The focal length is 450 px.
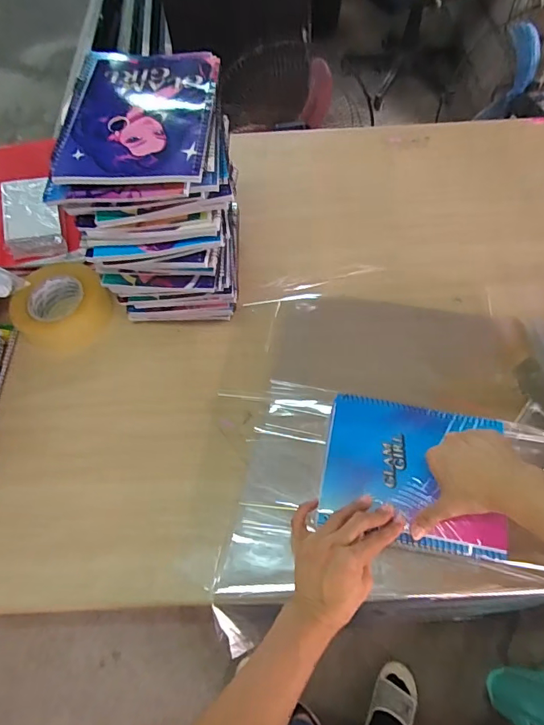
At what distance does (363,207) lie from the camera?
814 mm

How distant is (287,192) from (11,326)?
526 millimetres

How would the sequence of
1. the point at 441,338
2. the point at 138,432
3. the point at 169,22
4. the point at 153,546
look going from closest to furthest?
the point at 153,546, the point at 138,432, the point at 441,338, the point at 169,22

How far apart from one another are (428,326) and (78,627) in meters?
1.328

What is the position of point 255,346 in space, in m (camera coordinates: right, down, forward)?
(-0.024, -0.024, 0.671)

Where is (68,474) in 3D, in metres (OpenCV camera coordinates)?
(-0.270, 0.149, 0.598)

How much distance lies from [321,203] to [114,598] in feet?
2.291

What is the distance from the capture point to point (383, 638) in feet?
4.049

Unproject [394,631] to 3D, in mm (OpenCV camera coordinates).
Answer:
(338, 746, 1246)

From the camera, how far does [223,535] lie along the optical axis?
54.3cm

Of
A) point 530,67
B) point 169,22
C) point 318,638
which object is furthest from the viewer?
point 169,22

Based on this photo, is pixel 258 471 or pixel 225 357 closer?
pixel 258 471

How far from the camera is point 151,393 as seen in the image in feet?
2.093

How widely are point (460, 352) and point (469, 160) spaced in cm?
40.7

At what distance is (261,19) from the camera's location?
211.4cm

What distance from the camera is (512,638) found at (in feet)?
4.239

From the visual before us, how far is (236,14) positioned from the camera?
6.960ft

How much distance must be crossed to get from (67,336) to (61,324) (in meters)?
0.022

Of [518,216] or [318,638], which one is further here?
[518,216]

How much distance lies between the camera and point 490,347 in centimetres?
67.2

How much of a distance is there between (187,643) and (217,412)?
1.073m

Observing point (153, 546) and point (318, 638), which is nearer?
point (318, 638)

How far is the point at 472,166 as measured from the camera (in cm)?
83.4
